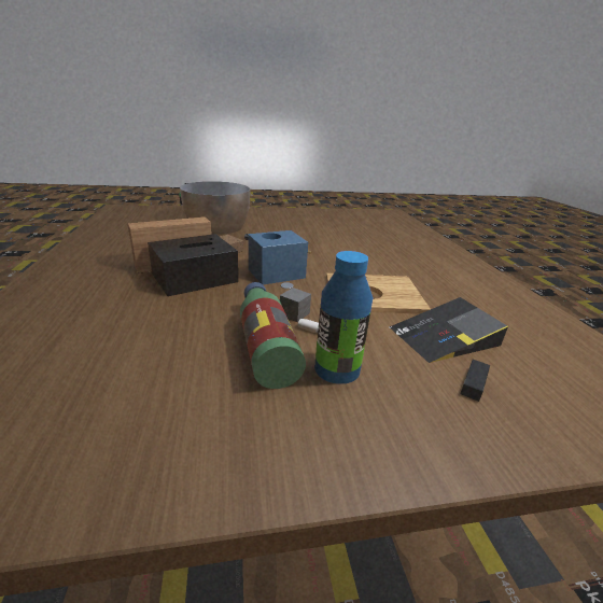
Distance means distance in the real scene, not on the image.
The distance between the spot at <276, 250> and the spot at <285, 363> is 24.9 cm.
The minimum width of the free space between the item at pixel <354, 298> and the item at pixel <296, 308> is 7.8 cm.
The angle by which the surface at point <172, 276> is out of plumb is 0 degrees.
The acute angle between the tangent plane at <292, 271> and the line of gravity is 0 degrees.
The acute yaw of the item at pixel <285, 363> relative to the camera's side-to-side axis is 75 degrees.
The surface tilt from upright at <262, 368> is 0 degrees.
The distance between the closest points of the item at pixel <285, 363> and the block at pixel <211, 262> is 8.5 cm.
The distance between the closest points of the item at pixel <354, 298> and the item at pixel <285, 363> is 1.8 cm.
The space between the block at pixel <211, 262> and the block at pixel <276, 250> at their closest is 3.1 cm.
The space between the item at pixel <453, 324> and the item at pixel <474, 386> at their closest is 2.3 cm.
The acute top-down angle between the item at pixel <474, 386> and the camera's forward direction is 31 degrees.
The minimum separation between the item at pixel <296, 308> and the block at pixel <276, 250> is 8.1 cm.
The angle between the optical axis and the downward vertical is 62 degrees.
